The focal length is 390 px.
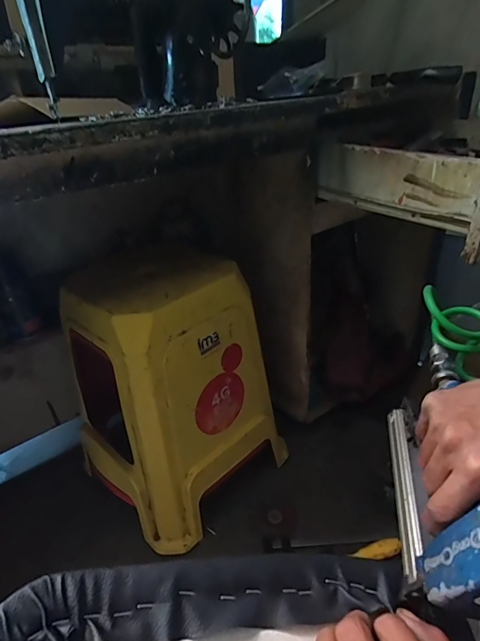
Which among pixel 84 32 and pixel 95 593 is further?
pixel 84 32

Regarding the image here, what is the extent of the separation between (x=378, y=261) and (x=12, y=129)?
81.1cm

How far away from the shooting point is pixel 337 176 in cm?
62.3

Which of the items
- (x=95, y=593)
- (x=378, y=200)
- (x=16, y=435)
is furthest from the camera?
(x=16, y=435)

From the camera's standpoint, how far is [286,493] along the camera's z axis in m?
0.82

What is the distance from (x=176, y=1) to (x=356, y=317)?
0.79 metres

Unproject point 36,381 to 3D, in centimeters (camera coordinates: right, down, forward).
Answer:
(-48.5, 14.5, 89.6)

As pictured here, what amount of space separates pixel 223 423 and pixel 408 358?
25.67 inches

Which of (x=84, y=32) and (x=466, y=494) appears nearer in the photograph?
(x=466, y=494)

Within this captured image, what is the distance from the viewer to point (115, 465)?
2.317 ft

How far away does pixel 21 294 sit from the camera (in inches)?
29.05

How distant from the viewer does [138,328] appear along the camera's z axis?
55.5cm

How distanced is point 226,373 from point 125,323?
0.22 m

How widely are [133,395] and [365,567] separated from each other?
15.30 inches

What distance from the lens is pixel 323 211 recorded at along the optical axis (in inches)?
26.42

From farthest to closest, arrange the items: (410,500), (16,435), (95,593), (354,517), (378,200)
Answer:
(16,435) → (354,517) → (378,200) → (410,500) → (95,593)

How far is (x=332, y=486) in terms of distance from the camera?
33.42 inches

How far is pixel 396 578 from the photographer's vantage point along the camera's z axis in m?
0.33

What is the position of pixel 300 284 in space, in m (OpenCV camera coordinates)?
(0.116, -0.069, 0.764)

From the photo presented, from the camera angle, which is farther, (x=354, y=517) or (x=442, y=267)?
(x=442, y=267)

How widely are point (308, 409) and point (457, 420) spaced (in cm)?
63.6

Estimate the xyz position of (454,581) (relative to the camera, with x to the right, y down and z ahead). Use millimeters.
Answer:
(139, 169, 250)

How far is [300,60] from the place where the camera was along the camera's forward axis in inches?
33.60
